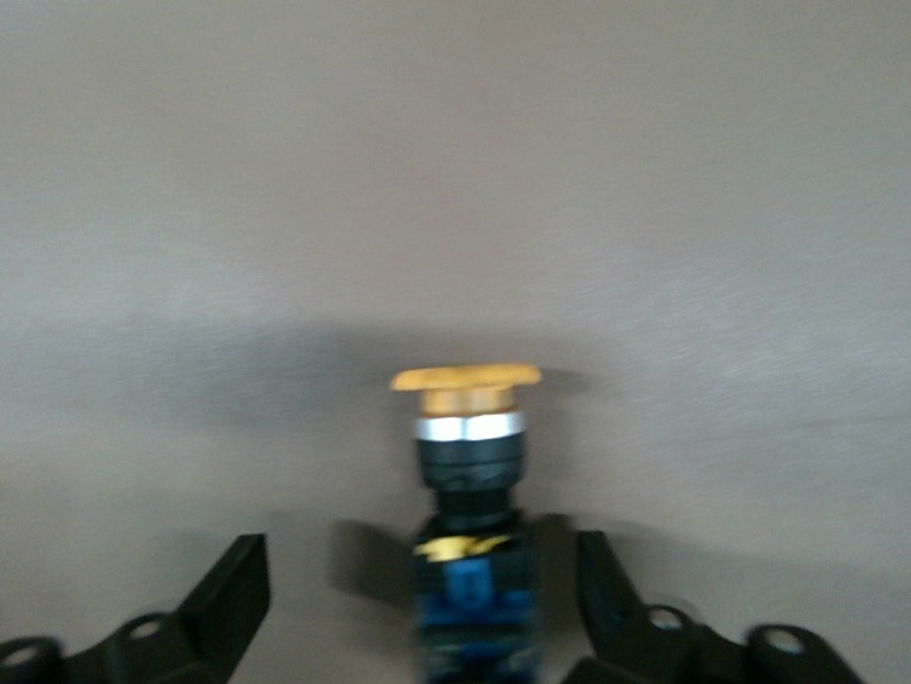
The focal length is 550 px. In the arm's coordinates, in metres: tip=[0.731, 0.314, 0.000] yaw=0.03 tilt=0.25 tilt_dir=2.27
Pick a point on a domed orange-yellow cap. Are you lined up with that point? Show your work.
Domed orange-yellow cap: pixel (453, 391)
Going straight down, the gripper lands at: (422, 545)
Offset right in the picture ~ 0.014 m
Offset up in the picture ~ 0.046 m
Picture right, in the arm's axes = (cos(yaw), sin(yaw)) = (cos(0.03), sin(0.03)) = (1.000, 0.030)
Picture up, in the arm's axes = (-sin(yaw), cos(yaw)) = (-0.030, 1.000)
Move = offset right * picture right + offset up * picture up = 0.014 * (1.000, 0.030) + 0.046 * (-0.030, 1.000) = (0.013, 0.046) m
Target = tip + move = (0.731, 0.314) + (0.013, 0.046) = (0.744, 0.360) m
Length of the move = sqrt(0.013**2 + 0.046**2) = 0.048 m
Lined up (within 0.02 m)? 0.048 >= 0.02, so no
